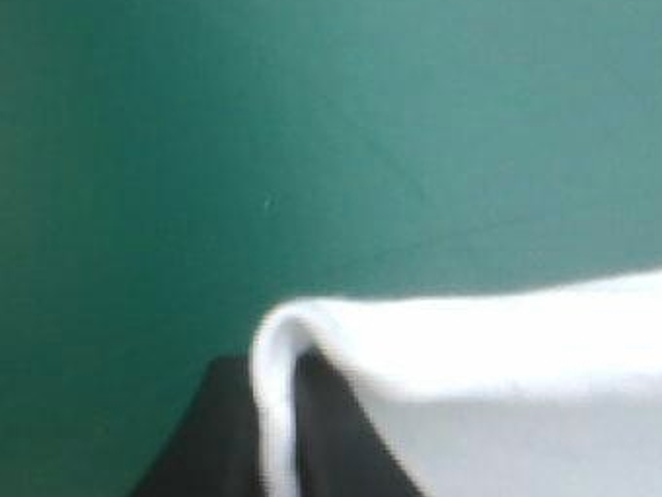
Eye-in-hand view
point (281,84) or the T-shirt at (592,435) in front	the T-shirt at (592,435)
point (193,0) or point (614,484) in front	point (614,484)
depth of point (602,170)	0.272 metres
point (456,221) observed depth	0.273 metres
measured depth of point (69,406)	0.272 metres
